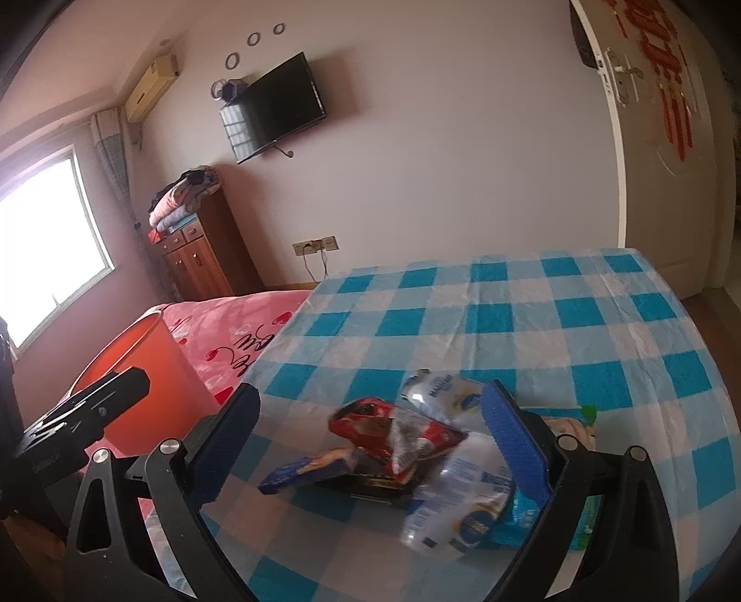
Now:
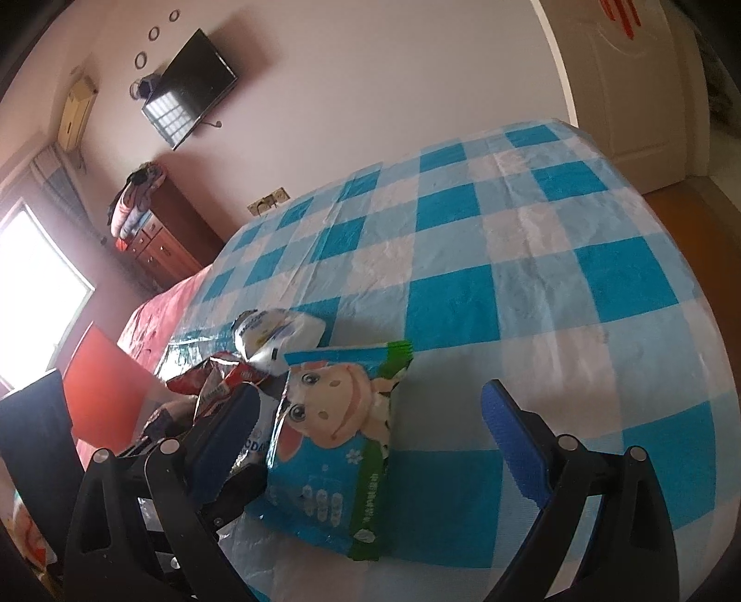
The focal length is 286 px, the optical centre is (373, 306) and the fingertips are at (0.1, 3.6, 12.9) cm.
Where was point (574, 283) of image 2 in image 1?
[663, 376]
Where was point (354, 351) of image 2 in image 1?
[560, 410]
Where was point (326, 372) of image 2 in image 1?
[555, 424]
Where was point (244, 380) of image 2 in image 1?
[445, 441]
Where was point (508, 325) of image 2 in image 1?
[635, 398]
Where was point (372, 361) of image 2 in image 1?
[579, 416]
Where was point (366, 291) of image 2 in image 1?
[537, 367]
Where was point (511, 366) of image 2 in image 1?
[640, 421]
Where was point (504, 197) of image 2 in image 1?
[617, 313]
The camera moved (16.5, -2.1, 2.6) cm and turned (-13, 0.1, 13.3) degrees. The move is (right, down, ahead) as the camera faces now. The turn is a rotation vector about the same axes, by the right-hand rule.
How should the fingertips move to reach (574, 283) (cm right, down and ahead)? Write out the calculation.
Same point in image 1: (663, 376)
Lens distortion: too large to triangulate
Depth ~ 13.2 cm
Right of the camera ~ 11.3 cm
Down from the camera ~ -1.3 cm
From the fingertips = (right, down, depth) - fingertips = (11.3, -1.3, 13.2) - (0.1, 3.6, 12.9) = (11.2, -4.9, 0.3) cm
Between the fingers? no
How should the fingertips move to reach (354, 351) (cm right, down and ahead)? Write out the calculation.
Same point in image 1: (560, 410)
Lens distortion: too large to triangulate
Depth ~ 15.2 cm
Right of the camera = (x - centre x) * depth / focal length = (354 - 373) * 15.2 / 286 = -1.0 cm
Down from the camera = (y - centre y) * depth / focal length = (351 - 306) * 15.2 / 286 = 2.4 cm
From the fingertips = (right, down, depth) - fingertips = (-1.0, 2.4, 15.2) - (0.1, 3.6, 12.9) = (-1.1, -1.2, 2.3) cm
Between the fingers? no
